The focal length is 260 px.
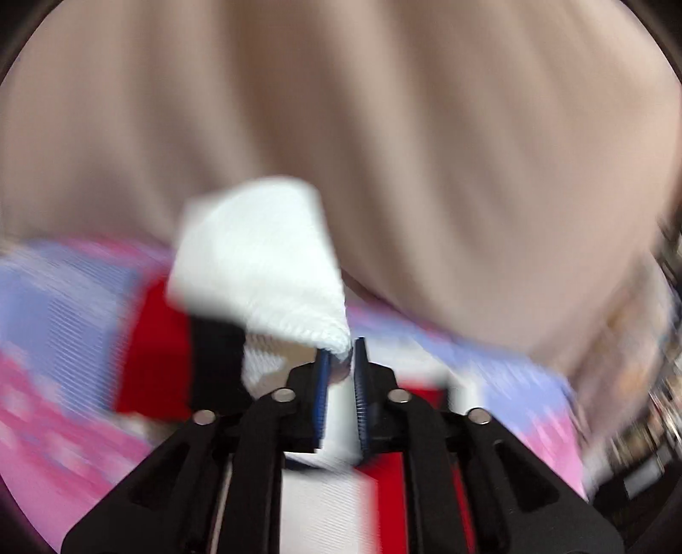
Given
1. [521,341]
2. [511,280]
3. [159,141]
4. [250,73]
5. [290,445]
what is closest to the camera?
[290,445]

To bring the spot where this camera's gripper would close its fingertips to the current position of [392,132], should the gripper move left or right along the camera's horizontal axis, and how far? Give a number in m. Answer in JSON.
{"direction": "right", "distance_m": 0.041}

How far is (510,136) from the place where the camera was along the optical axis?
0.167 m

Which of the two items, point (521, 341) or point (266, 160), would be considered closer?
point (266, 160)

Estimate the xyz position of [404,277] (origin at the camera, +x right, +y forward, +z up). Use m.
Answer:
(0.077, 0.312, 0.001)

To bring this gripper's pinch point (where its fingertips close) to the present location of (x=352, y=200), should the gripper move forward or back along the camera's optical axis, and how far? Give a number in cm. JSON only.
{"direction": "forward", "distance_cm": 11.3}

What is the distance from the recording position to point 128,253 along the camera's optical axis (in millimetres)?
312

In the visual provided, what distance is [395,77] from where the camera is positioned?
0.147 meters

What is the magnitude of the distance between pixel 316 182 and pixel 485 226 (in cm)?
18.2

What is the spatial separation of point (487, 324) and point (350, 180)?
0.342 meters

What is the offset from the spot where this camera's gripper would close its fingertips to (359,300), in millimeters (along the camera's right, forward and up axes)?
(33, 318, -3)

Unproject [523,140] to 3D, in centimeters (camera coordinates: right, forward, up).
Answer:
(16.1, 16.7, 12.1)

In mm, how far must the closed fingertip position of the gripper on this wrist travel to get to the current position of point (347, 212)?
164

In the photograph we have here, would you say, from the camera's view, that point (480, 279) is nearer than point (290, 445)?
No

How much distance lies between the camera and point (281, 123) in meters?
0.199

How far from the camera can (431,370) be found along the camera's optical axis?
1.315ft

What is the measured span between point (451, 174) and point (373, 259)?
13.6cm

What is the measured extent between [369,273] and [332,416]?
18.6cm

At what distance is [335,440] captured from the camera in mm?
267

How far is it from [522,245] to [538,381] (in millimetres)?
422

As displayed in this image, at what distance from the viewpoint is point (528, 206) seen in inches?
8.72

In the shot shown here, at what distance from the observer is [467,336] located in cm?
43.3

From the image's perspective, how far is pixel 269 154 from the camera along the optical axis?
23.7cm

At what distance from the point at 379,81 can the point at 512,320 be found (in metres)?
0.425

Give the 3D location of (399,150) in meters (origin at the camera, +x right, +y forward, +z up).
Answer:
(0.048, 0.193, 0.104)

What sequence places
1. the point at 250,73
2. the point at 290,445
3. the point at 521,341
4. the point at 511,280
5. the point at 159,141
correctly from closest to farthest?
the point at 290,445 → the point at 250,73 → the point at 159,141 → the point at 511,280 → the point at 521,341

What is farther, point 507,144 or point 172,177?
point 172,177
